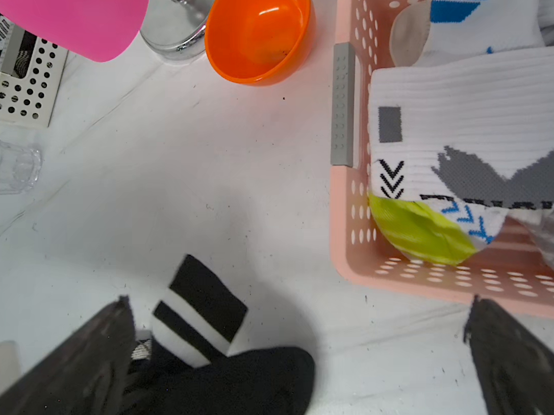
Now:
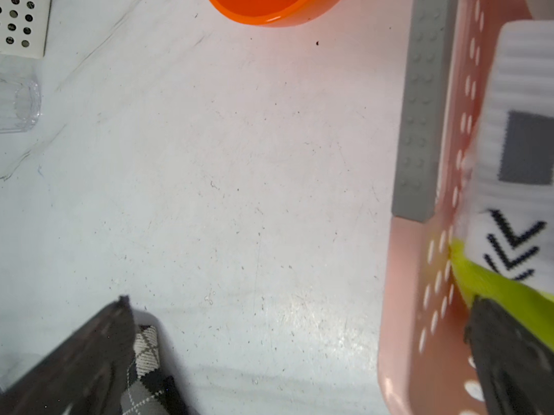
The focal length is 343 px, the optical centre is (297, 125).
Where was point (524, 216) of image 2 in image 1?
[394, 160]
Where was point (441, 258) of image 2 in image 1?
[361, 199]
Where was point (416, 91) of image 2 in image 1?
[337, 103]
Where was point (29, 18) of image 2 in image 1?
[41, 95]
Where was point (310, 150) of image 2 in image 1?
[282, 168]
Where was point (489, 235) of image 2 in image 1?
[381, 174]
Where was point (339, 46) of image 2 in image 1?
[298, 99]
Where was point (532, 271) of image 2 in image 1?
[402, 190]
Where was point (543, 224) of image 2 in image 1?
[402, 162]
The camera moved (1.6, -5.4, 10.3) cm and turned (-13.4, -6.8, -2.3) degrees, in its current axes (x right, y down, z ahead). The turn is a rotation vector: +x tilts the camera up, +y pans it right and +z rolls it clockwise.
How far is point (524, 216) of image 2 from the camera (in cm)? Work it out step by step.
Match in image 1: (394, 160)
Lens distortion: small, but non-square pixels can throw off triangulation
Depth by eye ≈ 10.9 cm
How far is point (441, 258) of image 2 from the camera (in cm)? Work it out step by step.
Match in image 1: (361, 199)
Lens distortion: small, but non-square pixels can throw off triangulation
Depth by eye ≈ 13.1 cm
